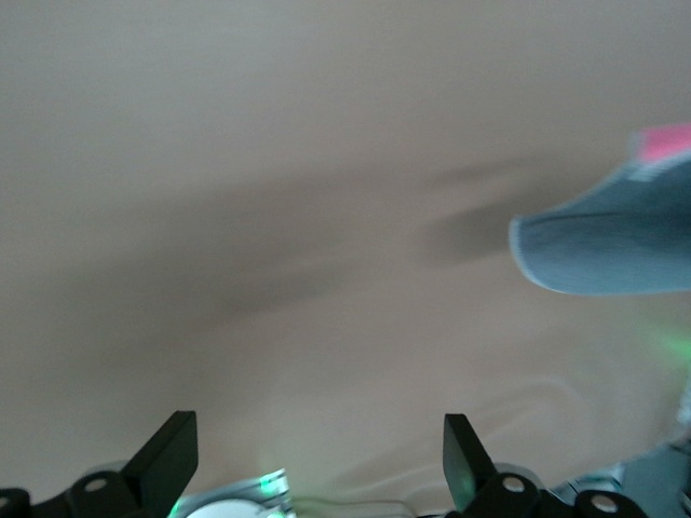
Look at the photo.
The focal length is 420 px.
Operator: What's the straight distance from the point at column 268, row 365 over to the point at column 126, row 408? Answer in centimeters.
Robot: 20.3 cm
Operator: Which is closer to where the photo was taken from, the point at column 219, row 167 or the point at column 268, row 365?
Robot: the point at column 219, row 167
Operator: Find the depth of the point at column 619, row 94. Answer in centimeters.
Robot: 60.0 cm
Operator: Find the distance between the point at column 126, row 408 and the camera. Answer in centimeters.
Robot: 58.2 cm
Operator: Determine whether the point at column 205, row 266 is located at a distance greater than 30 cm from the camera. Reply YES or NO.
Robot: YES
